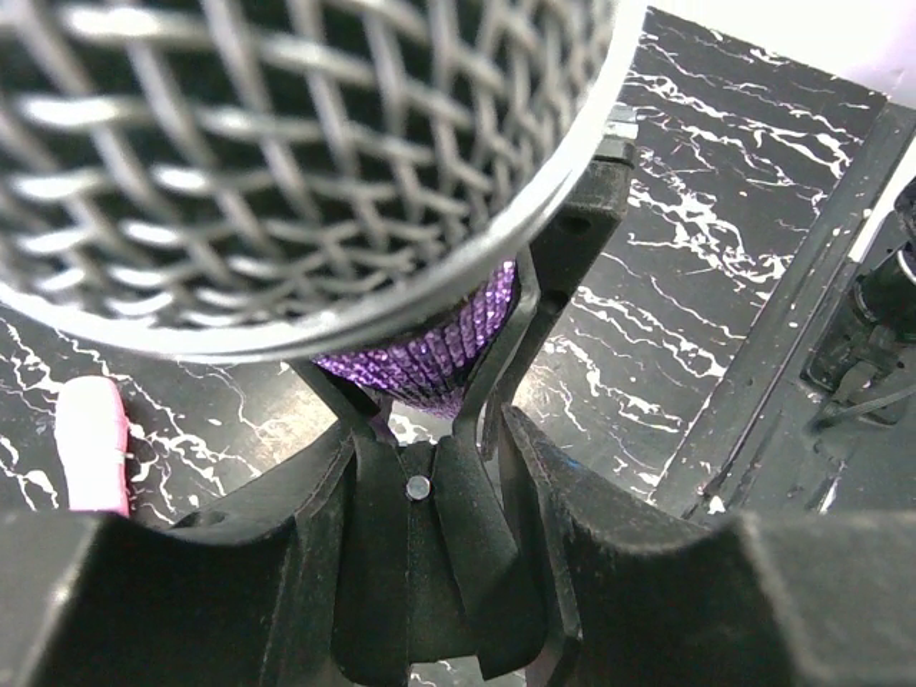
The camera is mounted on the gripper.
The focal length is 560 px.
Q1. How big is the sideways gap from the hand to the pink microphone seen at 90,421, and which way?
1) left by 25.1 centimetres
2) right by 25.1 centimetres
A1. 1

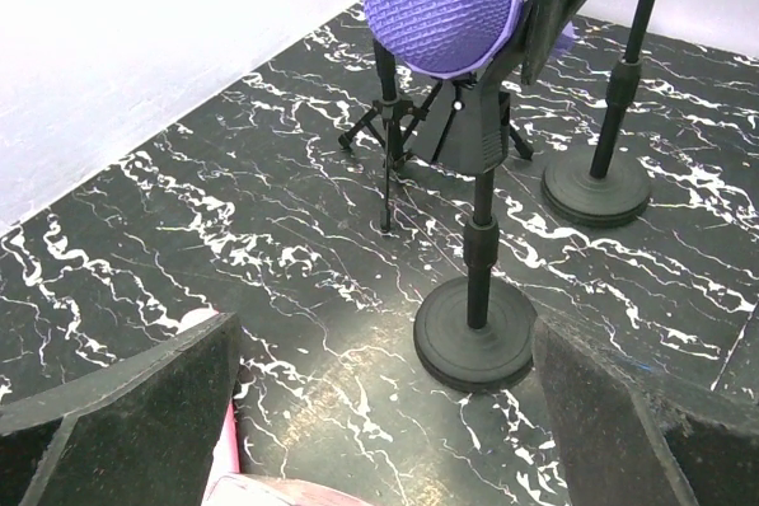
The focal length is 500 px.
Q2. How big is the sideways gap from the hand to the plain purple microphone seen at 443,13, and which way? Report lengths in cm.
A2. right by 1.8 centimetres

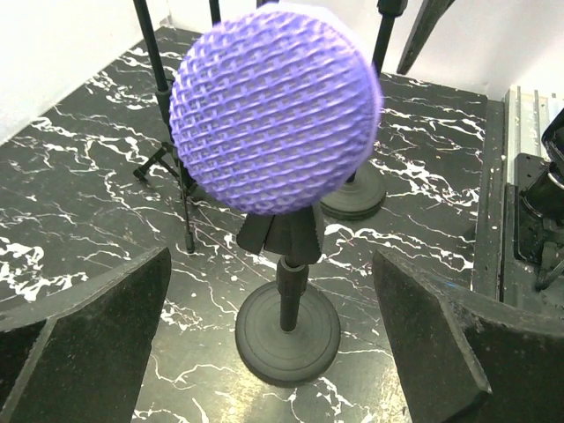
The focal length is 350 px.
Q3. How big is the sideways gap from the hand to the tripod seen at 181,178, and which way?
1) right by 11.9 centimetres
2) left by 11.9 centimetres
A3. 2

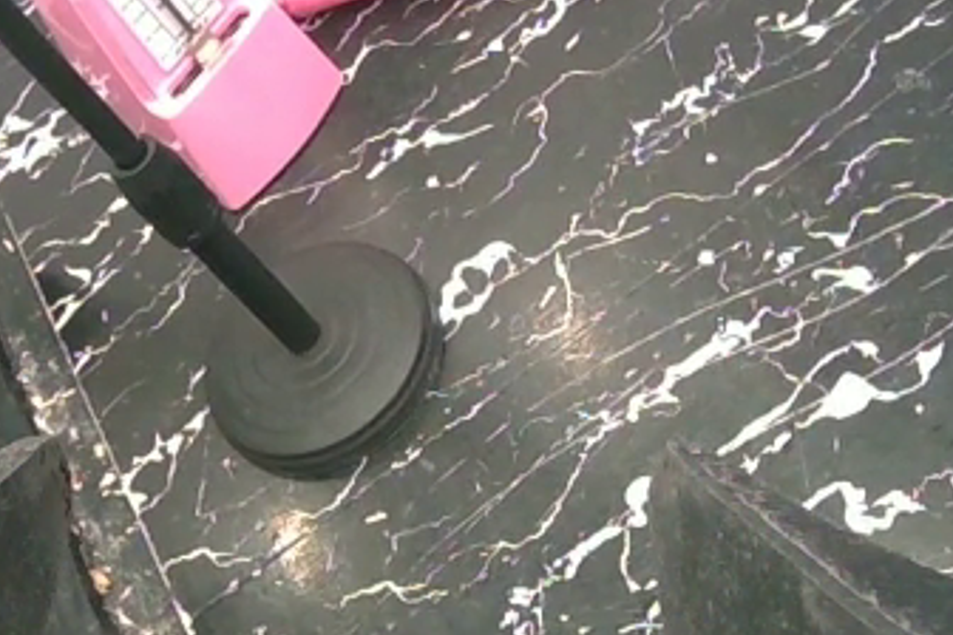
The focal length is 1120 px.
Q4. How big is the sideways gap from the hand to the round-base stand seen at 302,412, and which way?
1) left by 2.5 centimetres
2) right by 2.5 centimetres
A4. 1

